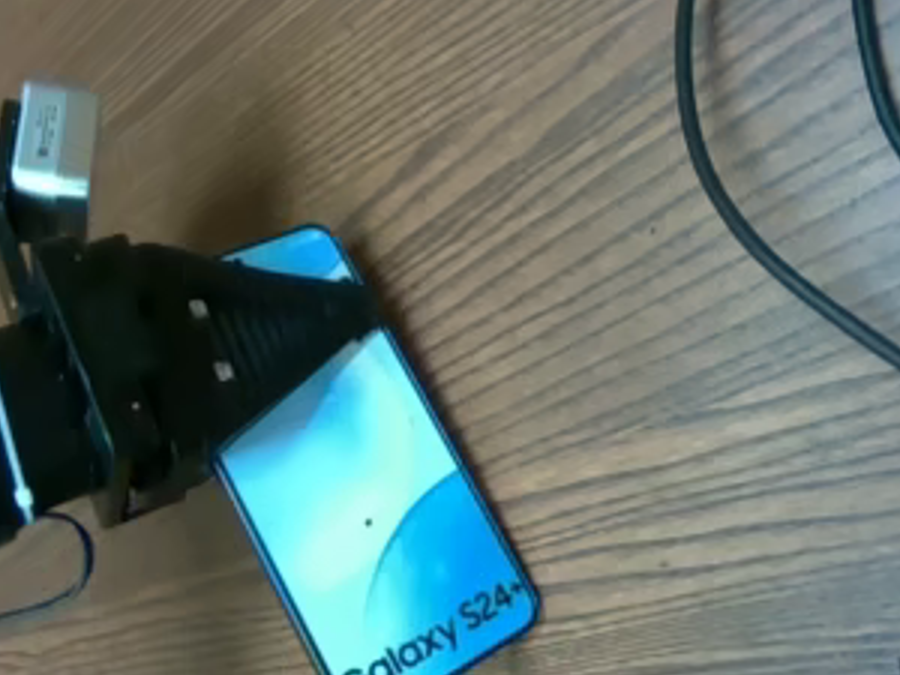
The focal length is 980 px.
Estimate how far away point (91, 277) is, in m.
0.273
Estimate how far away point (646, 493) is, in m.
0.303
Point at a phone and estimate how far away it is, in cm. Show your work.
Pixel: (397, 571)
Edges: (274, 584), (469, 476)
Span in the image = sqrt((469 - 274)**2 + (584 - 476)**2) = 223 px
Real span ~ 7.3 cm
Distance = focal length * real span / span in the image = 980 * 7.3 / 223 = 32.1 cm
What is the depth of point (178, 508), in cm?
43.5
